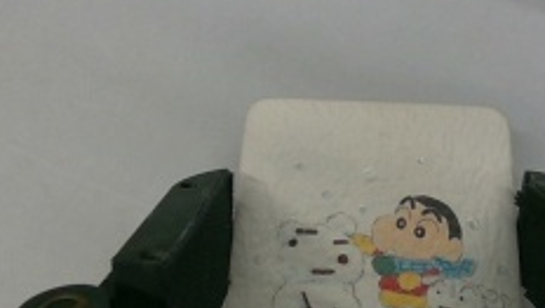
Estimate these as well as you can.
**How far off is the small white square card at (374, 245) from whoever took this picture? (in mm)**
91 mm from the camera.

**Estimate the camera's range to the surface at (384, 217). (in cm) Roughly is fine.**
Looks like 9 cm.

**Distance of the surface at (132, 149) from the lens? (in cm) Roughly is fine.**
The surface at (132, 149) sits about 13 cm away.

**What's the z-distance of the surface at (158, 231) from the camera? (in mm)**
The camera is 75 mm from the surface at (158, 231).

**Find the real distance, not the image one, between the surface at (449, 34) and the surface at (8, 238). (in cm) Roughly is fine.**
Straight line: 12 cm.

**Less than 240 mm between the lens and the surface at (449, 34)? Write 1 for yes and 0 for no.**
1

